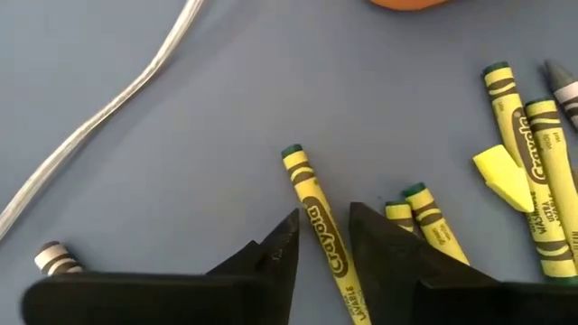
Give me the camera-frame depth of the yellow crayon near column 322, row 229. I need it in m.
about 0.099 m

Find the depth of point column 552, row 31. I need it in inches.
about 4.4 in

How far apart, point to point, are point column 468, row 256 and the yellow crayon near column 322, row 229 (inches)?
about 2.0 in

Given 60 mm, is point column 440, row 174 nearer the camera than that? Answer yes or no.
no

